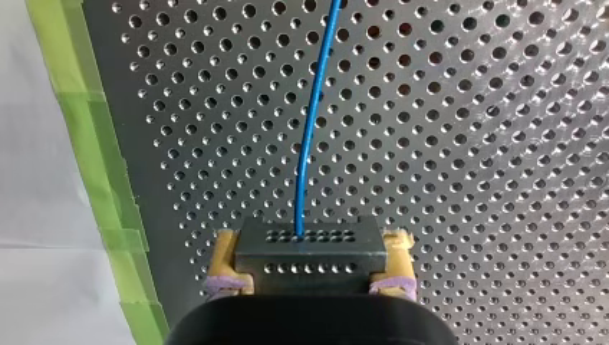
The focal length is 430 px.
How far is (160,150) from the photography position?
0.345 metres

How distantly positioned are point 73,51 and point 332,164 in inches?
8.06

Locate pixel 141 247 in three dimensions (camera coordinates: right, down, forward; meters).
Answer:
(-0.152, 0.058, 0.400)

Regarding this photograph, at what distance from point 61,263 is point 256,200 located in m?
0.219

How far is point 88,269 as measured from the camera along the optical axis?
423 mm

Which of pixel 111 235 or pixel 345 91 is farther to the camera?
pixel 111 235

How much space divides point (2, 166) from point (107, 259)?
121 millimetres

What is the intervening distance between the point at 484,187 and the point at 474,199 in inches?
0.46

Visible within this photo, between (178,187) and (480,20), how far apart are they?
10.07 inches

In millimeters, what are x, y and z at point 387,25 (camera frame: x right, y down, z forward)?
(52, -103, 281)

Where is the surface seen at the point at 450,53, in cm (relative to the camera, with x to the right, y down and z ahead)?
(9.5, -8.6, 28.6)

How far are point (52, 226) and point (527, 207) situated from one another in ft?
1.355

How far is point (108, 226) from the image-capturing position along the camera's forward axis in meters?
0.391

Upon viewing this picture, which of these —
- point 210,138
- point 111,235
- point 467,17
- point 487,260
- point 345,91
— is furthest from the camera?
point 111,235

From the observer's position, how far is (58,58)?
315mm

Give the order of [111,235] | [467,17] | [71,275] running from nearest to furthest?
[467,17], [111,235], [71,275]

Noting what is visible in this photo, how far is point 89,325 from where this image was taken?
464 millimetres

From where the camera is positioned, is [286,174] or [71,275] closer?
[286,174]

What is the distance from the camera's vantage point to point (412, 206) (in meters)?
0.347

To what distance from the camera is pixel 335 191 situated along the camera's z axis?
34.8 cm

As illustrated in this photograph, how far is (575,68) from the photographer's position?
0.926ft

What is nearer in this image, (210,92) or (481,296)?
(210,92)

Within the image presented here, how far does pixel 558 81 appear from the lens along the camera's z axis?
29.0 centimetres
